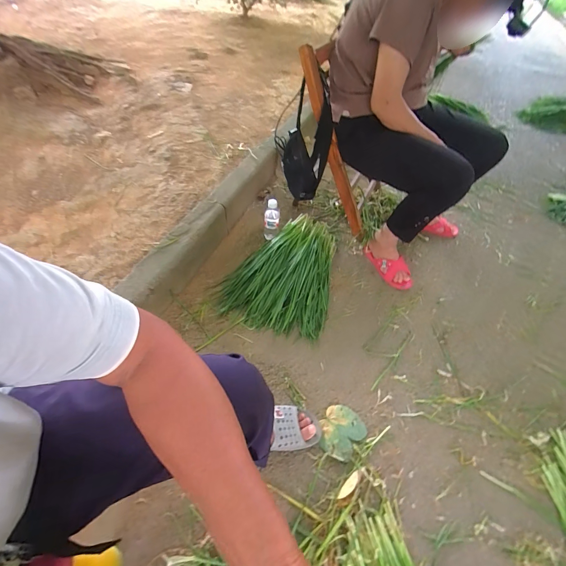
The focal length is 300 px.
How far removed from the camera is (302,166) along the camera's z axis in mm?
1138

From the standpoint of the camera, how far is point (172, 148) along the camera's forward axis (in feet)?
4.511

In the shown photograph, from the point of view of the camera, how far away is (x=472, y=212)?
55.29 inches

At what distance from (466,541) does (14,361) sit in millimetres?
889

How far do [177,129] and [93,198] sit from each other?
2.113 feet

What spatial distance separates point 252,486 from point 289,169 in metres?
1.074

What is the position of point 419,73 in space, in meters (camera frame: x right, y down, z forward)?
(0.399, -0.611, 0.877)

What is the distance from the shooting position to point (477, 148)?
97.5cm

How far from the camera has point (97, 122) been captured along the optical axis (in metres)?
1.442

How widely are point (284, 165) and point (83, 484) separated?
105.2 cm

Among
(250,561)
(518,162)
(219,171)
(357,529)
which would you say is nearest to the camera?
(250,561)

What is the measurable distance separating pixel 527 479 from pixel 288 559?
84.0 centimetres

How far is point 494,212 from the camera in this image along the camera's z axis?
1.413 m

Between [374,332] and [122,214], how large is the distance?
3.117 ft

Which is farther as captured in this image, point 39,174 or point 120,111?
point 120,111

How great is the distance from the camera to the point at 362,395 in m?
0.838

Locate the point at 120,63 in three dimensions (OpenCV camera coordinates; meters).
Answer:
(-1.094, -1.480, 2.025)

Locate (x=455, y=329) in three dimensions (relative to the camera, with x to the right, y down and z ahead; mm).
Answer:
(573, 153, 997)

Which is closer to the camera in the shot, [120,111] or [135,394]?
[135,394]

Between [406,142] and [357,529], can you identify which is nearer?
[357,529]

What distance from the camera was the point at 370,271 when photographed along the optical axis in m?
1.119

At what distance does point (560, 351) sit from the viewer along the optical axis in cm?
95.7

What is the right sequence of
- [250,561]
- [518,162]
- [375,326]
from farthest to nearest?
[518,162] → [375,326] → [250,561]
